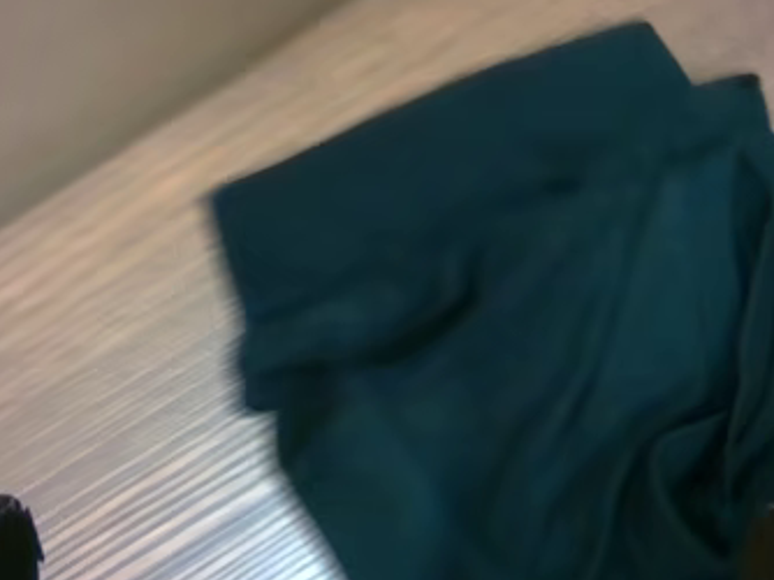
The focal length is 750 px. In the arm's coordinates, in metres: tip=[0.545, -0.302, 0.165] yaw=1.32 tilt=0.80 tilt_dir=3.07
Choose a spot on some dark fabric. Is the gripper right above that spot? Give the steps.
Dark fabric: at (596, 344)
Where the gripper would land: (476, 540)
Offset right in the image ≈ 0.043 m
Offset up in the image ≈ 0.065 m
Image right, in the arm's axes = (cos(yaw), sin(yaw)) = (cos(1.32), sin(1.32)) = (0.248, 0.969)
Image up, in the arm's axes = (-sin(yaw), cos(yaw)) = (-0.969, 0.248)
Move = offset right · image right + offset up · image up = 0.043 · (0.248, 0.969) + 0.065 · (-0.969, 0.248) = (-0.052, 0.058) m
New position = tip + move = (0.545, -0.302) + (-0.052, 0.058) = (0.493, -0.244) m
Distance to move = √((-0.052)² + 0.058²) = 0.078 m
Lined up (within 0.02 m)? 0.078 ≥ 0.02, so no
